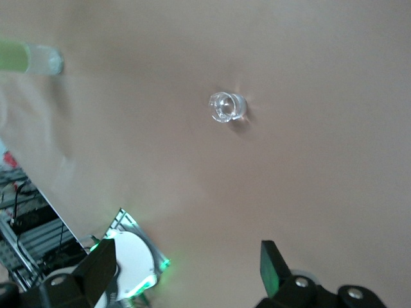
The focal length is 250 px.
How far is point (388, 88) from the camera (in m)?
0.35
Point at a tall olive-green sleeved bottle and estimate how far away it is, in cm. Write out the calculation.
Pixel: (29, 57)
Endpoints: (29, 72), (32, 43)
Apparent size = √((32 − 29)² + (72 − 43)²) = 29 px
True size ≈ 7.5 cm
Depth = focal length × true size ÷ apparent size = 250 × 7.5 ÷ 29 = 64.7 cm
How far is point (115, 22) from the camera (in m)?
0.55
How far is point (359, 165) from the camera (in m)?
0.38
